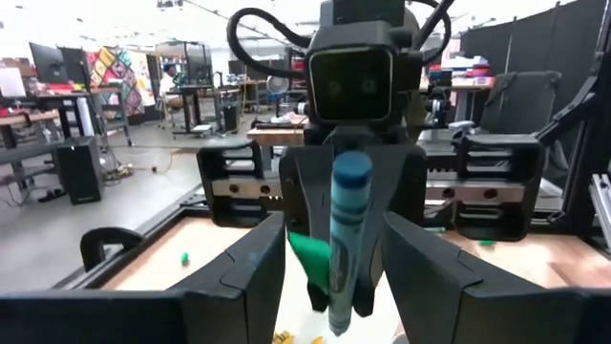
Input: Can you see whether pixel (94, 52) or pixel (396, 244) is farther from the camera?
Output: I think pixel (94, 52).
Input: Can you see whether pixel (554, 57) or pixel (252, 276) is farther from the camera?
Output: I think pixel (554, 57).
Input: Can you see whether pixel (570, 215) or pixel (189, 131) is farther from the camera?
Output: I think pixel (189, 131).
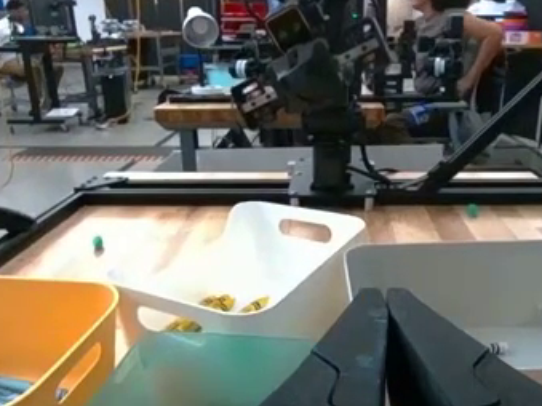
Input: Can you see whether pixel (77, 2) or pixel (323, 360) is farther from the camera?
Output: I think pixel (77, 2).
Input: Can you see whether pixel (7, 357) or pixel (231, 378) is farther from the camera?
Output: I think pixel (7, 357).
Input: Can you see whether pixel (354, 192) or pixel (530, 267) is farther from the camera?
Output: I think pixel (354, 192).
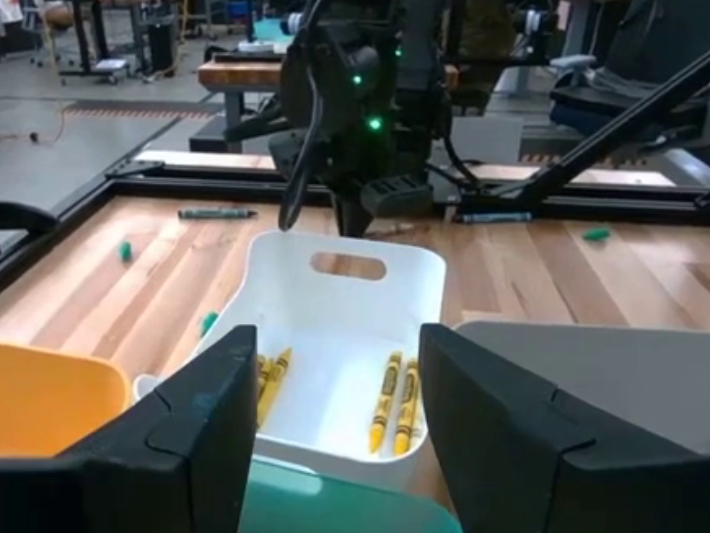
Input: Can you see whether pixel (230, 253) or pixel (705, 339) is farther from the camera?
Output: I think pixel (230, 253).
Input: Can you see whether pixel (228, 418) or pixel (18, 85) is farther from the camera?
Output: I think pixel (18, 85).
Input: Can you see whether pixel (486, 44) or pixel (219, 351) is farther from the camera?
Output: I think pixel (486, 44).
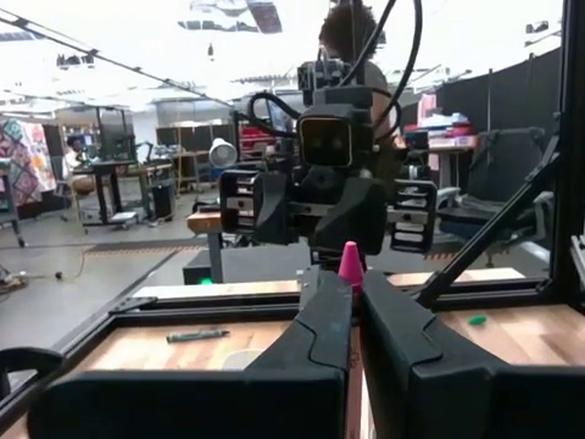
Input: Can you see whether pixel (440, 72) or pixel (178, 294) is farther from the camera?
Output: I think pixel (440, 72).
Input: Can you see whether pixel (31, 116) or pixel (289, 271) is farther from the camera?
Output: I think pixel (31, 116).
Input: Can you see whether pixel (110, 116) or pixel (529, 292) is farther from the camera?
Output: I think pixel (110, 116).
